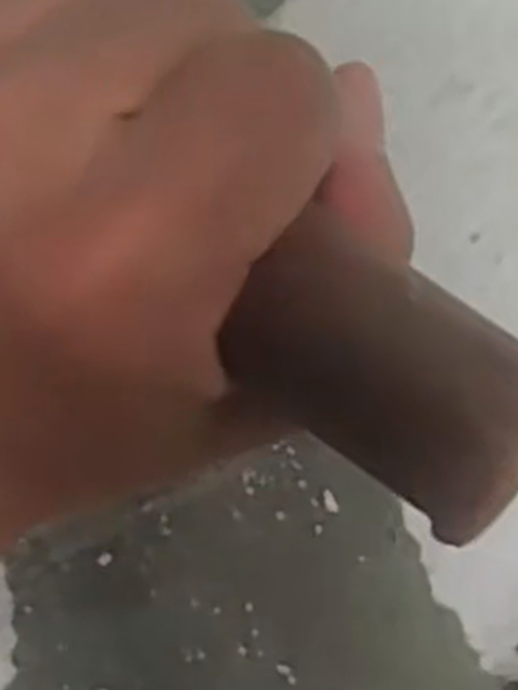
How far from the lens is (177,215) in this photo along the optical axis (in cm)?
15.6

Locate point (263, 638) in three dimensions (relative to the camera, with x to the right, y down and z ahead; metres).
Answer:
(0.001, 0.067, 0.268)

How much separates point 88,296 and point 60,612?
13.0 cm

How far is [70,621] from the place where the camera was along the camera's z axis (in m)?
0.264

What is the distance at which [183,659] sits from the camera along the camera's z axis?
26.7 centimetres

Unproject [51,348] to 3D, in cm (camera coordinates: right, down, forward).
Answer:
(-2.9, 0.0, 16.0)

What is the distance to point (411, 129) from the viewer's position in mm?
269

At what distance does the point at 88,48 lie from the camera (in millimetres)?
171

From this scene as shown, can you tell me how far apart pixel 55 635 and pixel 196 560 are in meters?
0.036

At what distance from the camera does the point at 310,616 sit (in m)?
0.269

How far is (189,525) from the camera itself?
266 mm

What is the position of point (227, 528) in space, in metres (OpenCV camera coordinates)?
(-0.007, 0.042, 0.266)

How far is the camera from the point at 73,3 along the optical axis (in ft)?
0.589

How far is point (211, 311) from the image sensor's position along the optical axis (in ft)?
0.541
